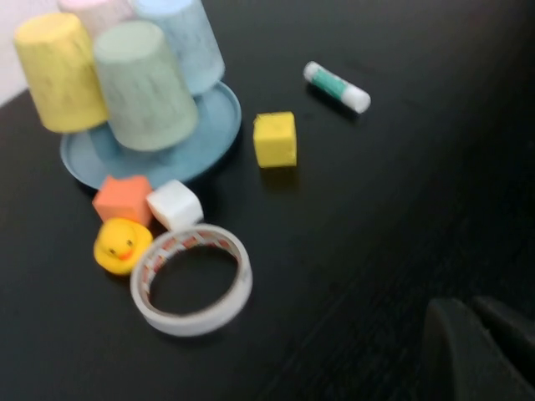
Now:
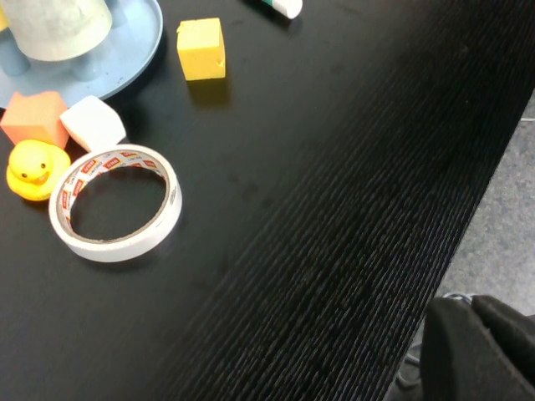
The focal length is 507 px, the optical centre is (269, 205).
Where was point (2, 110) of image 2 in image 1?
[96, 191]
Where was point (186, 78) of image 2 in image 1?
[260, 165]
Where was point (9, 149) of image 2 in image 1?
[98, 226]
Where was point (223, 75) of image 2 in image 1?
[294, 164]
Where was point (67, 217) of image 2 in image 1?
[146, 291]
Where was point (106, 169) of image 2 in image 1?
[184, 247]
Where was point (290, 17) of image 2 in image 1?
[358, 112]
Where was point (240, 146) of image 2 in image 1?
[308, 230]
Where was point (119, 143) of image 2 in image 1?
[196, 223]
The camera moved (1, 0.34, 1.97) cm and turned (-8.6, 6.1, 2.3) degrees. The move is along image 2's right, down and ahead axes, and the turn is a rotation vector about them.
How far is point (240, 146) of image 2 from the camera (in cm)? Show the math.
Same point in image 1: (308, 230)
Lens distortion: small
Without the rotation = (308, 230) rotated by (8.6, -6.1, -2.3) degrees = (253, 153)
Disparity in x = 253 - 240 = 13 px
Pixels from centre = 253 - 269 = -16 px
Depth = (focal length × move right - pixels from centre × move ahead) / disparity = (507 × 1 - (-16) × 1.97) / 13 = (507 - (-31.52)) / 13 = 538.52 / 13 = 41.4 cm
